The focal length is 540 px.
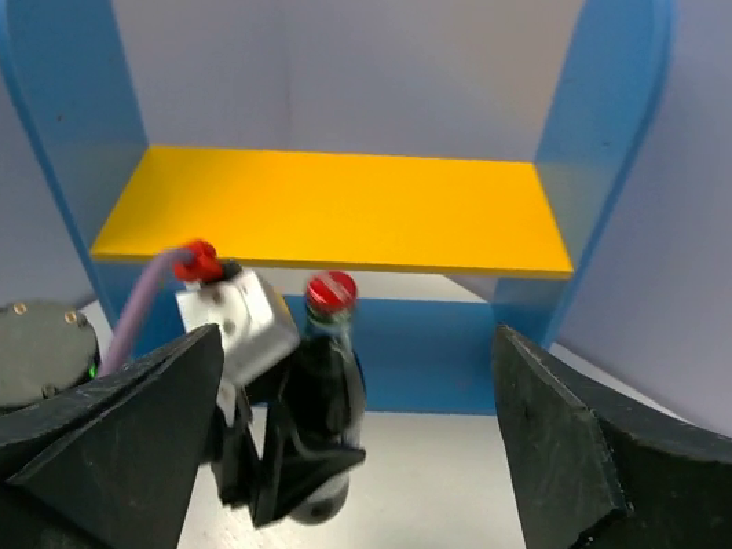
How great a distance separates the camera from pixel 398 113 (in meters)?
0.836

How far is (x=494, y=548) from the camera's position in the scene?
613mm

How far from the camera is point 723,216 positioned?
58.9 cm

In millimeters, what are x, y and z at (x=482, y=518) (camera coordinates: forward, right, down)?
(637, 138, 289)

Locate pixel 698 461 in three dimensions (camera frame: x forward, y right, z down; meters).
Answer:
(0.057, 0.036, 0.020)

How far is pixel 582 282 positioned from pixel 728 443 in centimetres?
73.1

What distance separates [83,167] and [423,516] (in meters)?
0.530

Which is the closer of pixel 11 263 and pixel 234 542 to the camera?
pixel 234 542

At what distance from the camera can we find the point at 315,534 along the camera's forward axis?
616mm

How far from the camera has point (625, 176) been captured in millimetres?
470

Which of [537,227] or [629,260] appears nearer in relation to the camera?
[537,227]

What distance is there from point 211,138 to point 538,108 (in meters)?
0.523

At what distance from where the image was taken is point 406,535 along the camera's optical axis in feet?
2.033

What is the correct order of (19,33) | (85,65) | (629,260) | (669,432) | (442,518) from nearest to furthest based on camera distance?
(669,432) → (19,33) → (85,65) → (442,518) → (629,260)

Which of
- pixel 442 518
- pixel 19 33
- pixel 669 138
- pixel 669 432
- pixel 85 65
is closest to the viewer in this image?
pixel 669 432

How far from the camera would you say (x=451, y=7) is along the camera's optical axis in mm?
687

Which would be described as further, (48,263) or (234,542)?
(48,263)

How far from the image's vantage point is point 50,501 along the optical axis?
0.073 meters

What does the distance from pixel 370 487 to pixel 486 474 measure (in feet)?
0.482

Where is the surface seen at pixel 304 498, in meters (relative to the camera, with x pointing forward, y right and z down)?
(0.352, -0.040, 0.146)

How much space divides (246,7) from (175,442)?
0.846 metres

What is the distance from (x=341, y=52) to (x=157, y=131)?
308 mm

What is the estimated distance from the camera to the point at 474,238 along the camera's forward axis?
57.7cm
